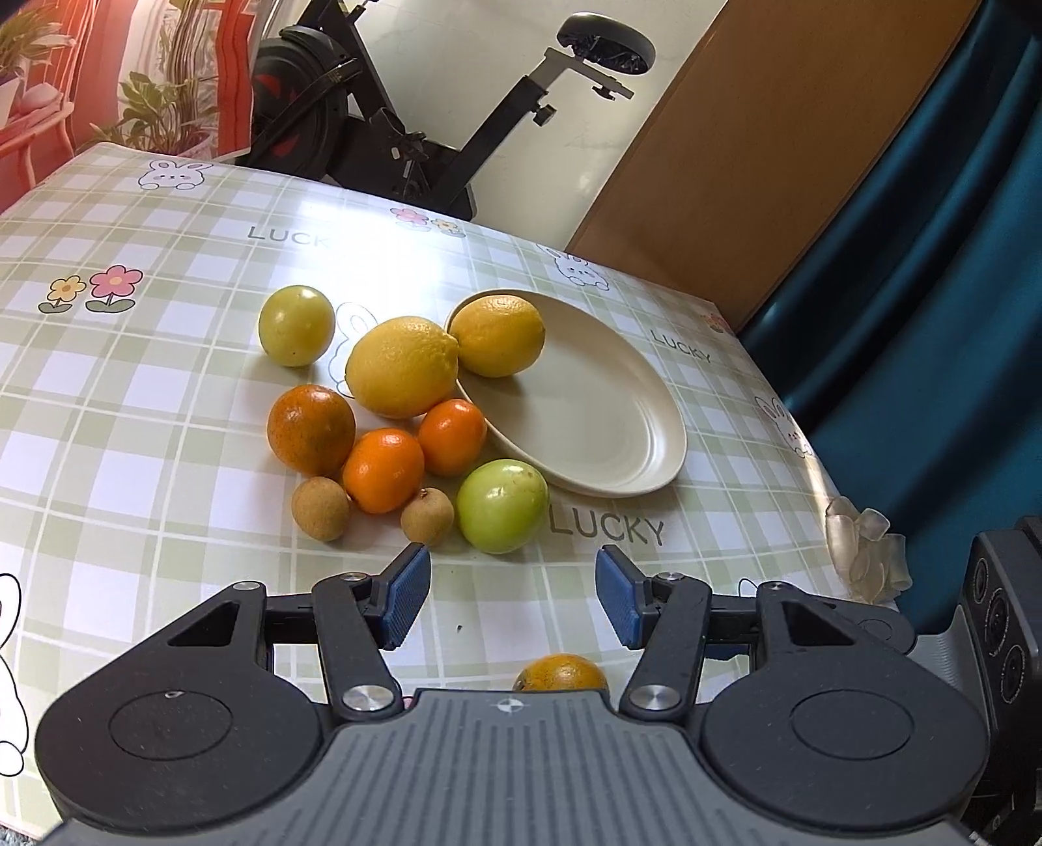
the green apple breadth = 0.048 meters
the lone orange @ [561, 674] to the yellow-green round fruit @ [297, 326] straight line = 0.216 meters
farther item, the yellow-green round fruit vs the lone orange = The yellow-green round fruit
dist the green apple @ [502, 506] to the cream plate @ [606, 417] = 0.165 meters
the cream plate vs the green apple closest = The green apple
